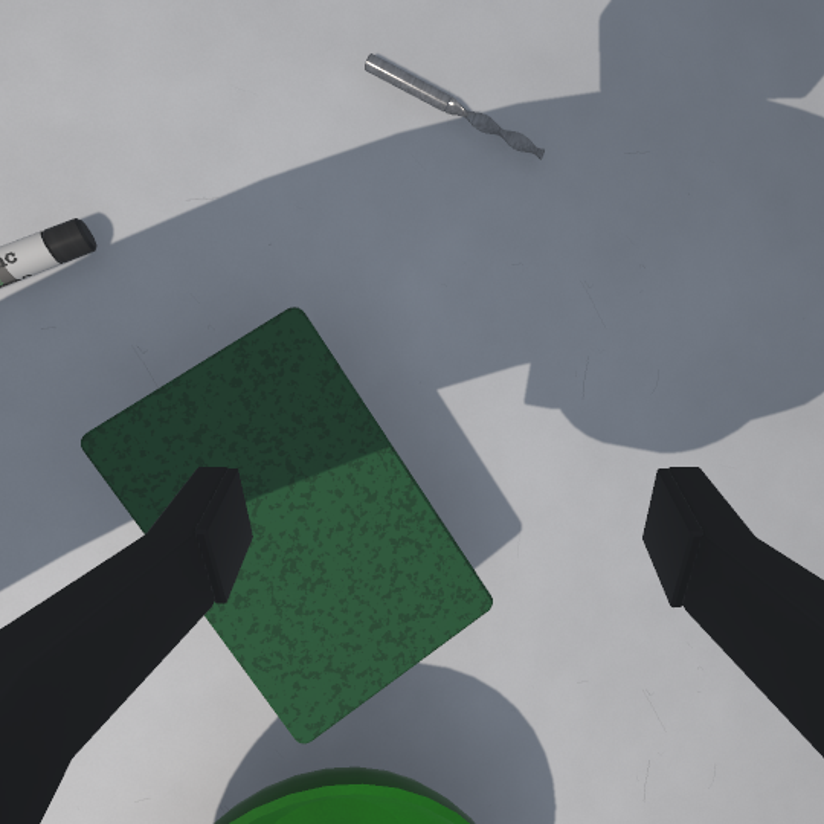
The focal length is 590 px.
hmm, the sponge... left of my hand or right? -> Left
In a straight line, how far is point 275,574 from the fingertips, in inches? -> About 3 inches
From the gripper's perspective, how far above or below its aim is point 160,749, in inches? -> Down 5 inches
